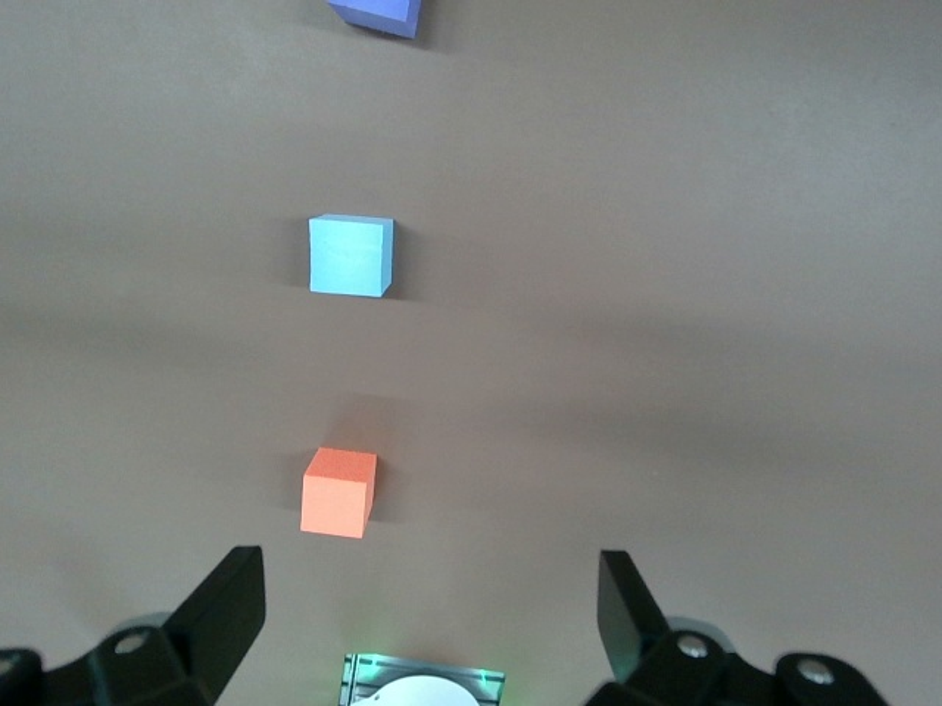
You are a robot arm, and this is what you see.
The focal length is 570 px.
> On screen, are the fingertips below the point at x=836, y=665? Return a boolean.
False
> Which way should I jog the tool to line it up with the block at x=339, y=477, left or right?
Left
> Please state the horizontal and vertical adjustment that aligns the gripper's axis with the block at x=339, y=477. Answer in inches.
Left 4.5 in / down 3.9 in
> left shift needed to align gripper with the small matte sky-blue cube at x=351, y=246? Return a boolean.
True
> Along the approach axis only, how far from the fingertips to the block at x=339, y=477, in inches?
14.6 in
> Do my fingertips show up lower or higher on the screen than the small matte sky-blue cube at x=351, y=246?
Lower
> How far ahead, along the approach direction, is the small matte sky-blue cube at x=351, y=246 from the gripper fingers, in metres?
0.320 m
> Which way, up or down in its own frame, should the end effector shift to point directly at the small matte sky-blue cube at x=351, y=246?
Up
